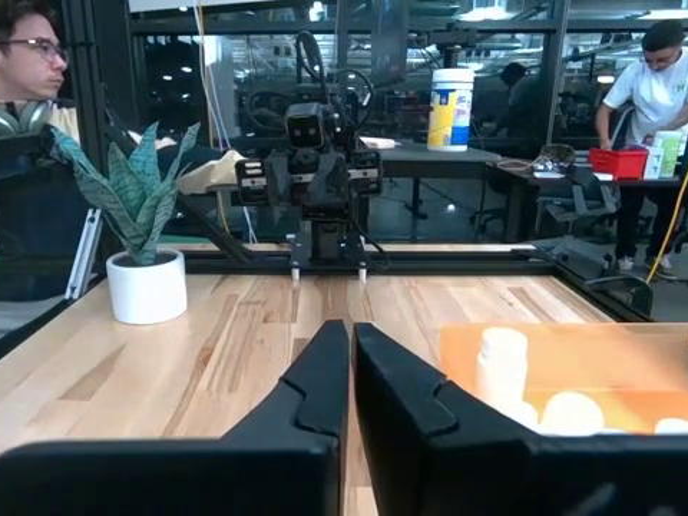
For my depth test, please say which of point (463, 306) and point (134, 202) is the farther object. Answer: Farther: point (463, 306)
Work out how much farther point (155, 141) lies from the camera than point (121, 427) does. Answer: That's about 20.6 cm.
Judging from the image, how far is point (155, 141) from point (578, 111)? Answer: It's about 344.7 cm.
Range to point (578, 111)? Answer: The depth is 334.7 cm.
